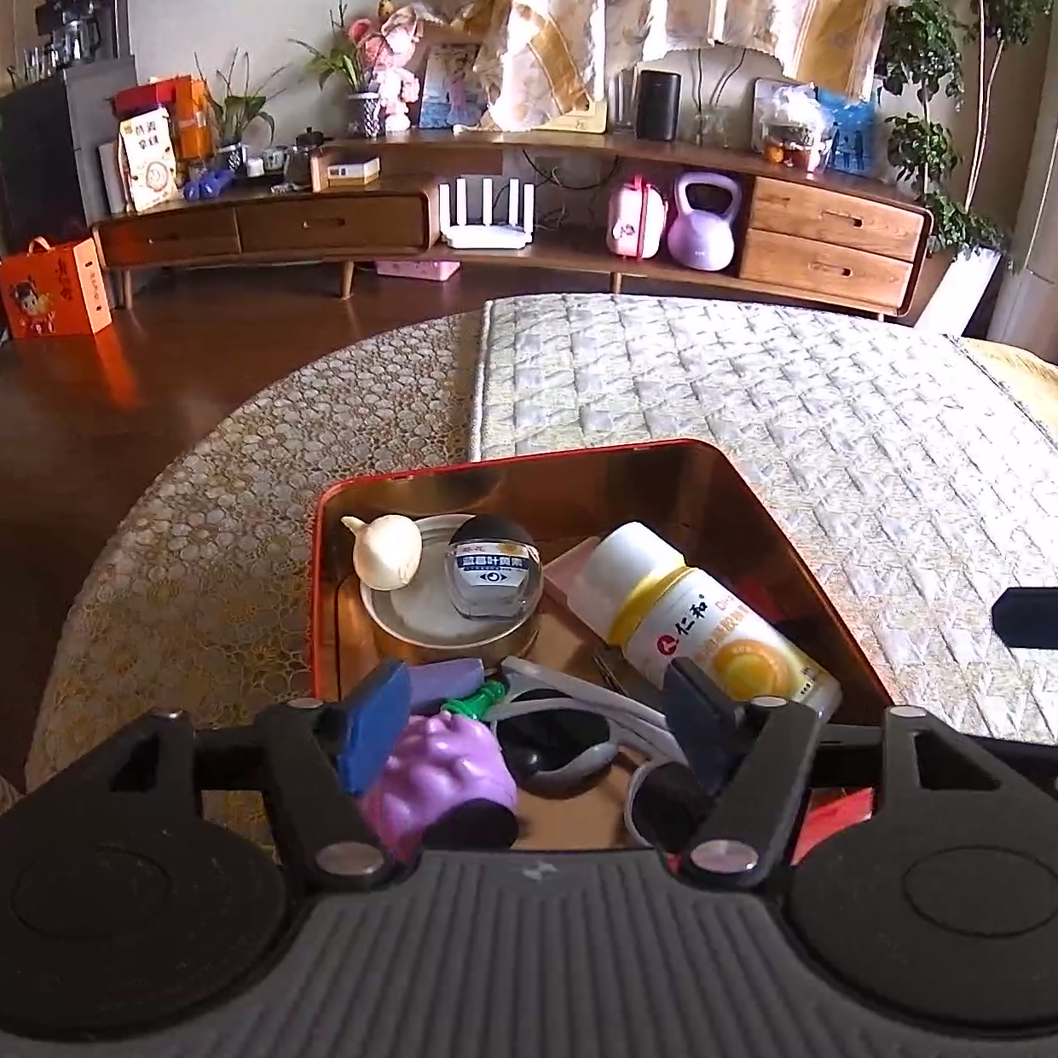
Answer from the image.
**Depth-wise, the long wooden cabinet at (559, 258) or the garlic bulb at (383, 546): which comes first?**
The garlic bulb

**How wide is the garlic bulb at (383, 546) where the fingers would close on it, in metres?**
Around 0.03 metres

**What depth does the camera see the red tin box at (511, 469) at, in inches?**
Around 11 inches

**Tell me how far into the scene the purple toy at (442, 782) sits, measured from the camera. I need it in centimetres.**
Around 17 centimetres

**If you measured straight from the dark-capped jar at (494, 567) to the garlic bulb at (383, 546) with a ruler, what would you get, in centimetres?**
Around 4 centimetres

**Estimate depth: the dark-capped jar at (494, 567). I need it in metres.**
Around 0.25 metres

